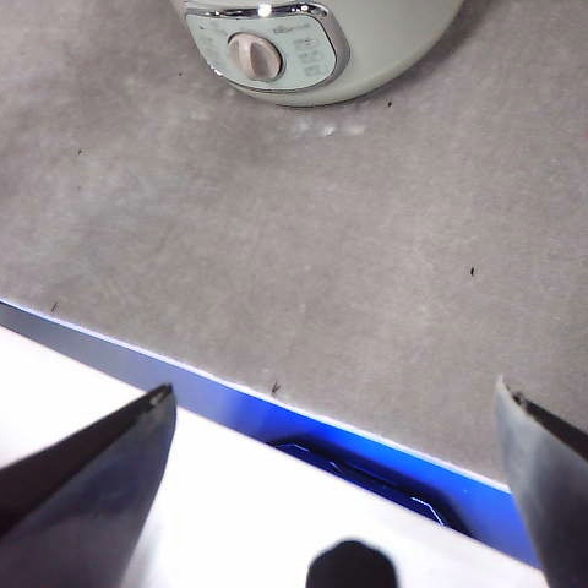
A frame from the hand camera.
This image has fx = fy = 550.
The side offset from the fingertips to the knob near (254, 54) works out to 63 millimeters to the left.
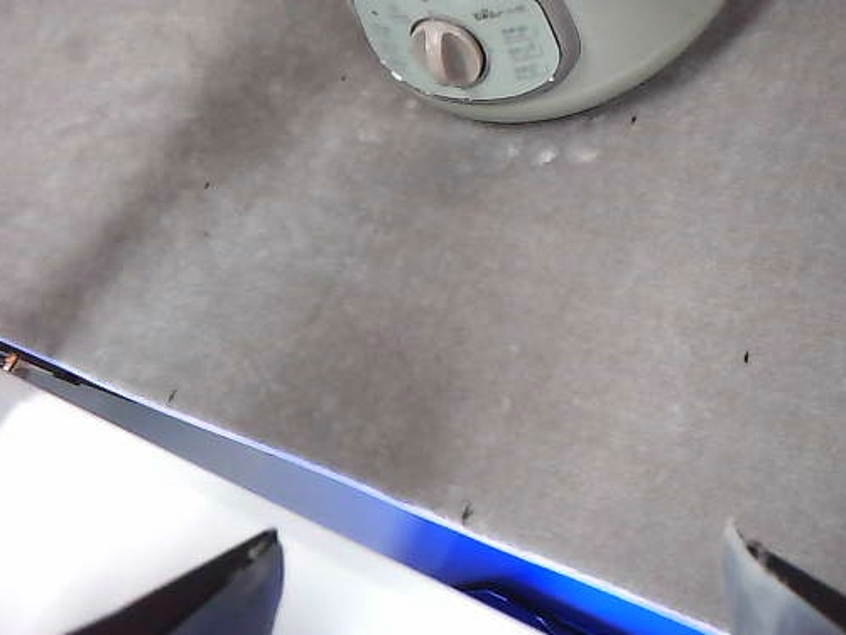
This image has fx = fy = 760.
The side offset from the fingertips to the knob near (446, 49) works out to 34 millimeters to the left.
